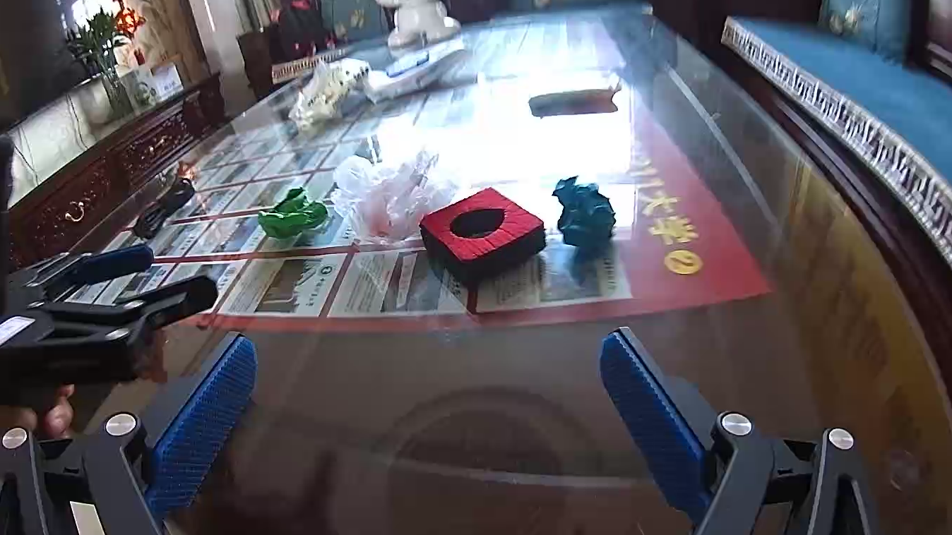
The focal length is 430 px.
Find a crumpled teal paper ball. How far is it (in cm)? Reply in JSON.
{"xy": [585, 214], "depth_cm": 26.6}
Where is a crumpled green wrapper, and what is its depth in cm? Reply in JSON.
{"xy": [292, 216], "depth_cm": 36.1}
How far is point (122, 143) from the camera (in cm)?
146.6
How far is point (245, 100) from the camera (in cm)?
222.1
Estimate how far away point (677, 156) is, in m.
0.353
